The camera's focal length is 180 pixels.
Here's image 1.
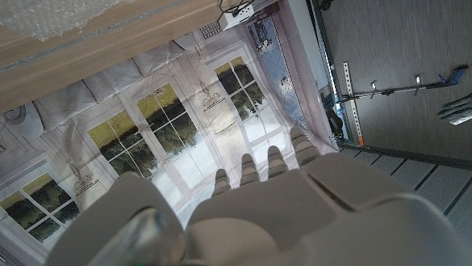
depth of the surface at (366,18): 1.520 metres.
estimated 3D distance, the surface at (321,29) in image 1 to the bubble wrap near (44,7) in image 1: 2.069 metres.
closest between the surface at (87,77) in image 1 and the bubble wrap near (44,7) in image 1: The bubble wrap near (44,7) in image 1.
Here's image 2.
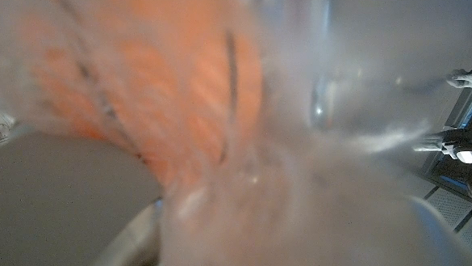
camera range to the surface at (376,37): 1.370 metres.
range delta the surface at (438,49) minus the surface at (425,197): -0.205 metres.
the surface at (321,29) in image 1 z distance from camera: 1.835 metres.
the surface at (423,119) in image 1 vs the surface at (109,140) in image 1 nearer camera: The surface at (109,140) in image 1.
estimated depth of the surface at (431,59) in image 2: 1.254 metres.
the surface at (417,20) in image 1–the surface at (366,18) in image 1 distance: 0.316 metres.
